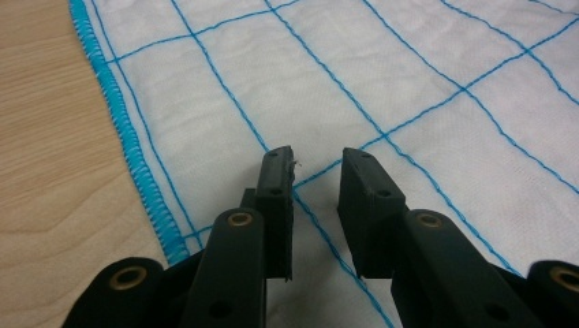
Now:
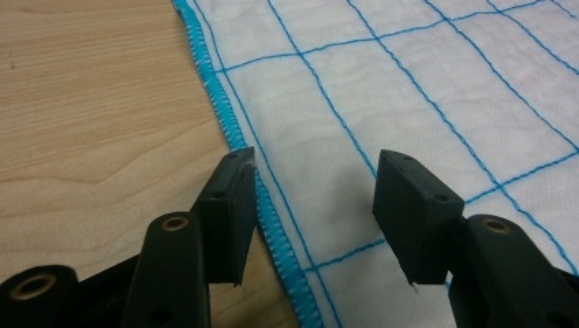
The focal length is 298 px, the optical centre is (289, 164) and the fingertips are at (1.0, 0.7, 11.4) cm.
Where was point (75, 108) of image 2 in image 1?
[18, 153]
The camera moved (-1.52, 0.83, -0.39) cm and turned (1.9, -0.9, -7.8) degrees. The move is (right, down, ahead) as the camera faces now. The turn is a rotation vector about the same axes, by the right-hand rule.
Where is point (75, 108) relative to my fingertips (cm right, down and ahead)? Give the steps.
Same point in image 1: (18, 153)
Lens distortion: small
With the camera's turn undone = (18, 153) rotated by (-1.9, 0.9, 7.8) degrees = (30, 127)
Parallax in x = 30 - 75 = -45 px
Pixels from centre = 30 - 289 = -259 px
Depth = (focal length * move right - pixels from centre * move ahead) / parallax = (298 * (-1.52) - (-259) * (-0.39)) / (-45) = (-452.96 - 101.01) / (-45) = -553.97 / (-45) = 12.3 cm
Right of the camera = (x - centre x) * depth / focal length = (75 - 289) * 12.3 / 298 = -8.8 cm
Down from the camera = (y - centre y) * depth / focal length = (108 - 164) * 12.3 / 298 = -2.3 cm
From the fingertips = (right, down, depth) - fingertips = (-8.8, -2.3, 12.3) - (1.0, 0.7, 11.4) = (-9.8, -3.0, 0.9) cm
Between the fingers? no
